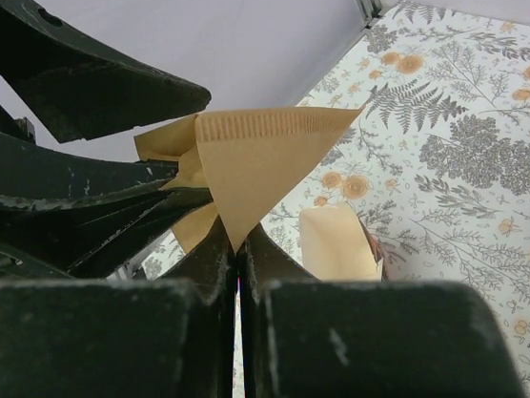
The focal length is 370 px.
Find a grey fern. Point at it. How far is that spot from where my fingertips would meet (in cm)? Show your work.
Where the fingertips would meet: at (237, 214), depth ≈ 14.9 cm
Grey fern: at (410, 102), depth ≈ 57.9 cm
Forward = object depth - fingertip depth = 57.9 - 14.9 = 43.0 cm
Right of the fingertips ≈ 26.4 cm
Down from the fingertips ≈ -12.3 cm
Straight-line distance = √(forward² + right² + down²) = √(43.0² + 26.4² + (-12.3)²) = 51.9 cm
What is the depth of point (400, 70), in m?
0.62
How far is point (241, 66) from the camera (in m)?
0.69
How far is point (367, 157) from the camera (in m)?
0.57
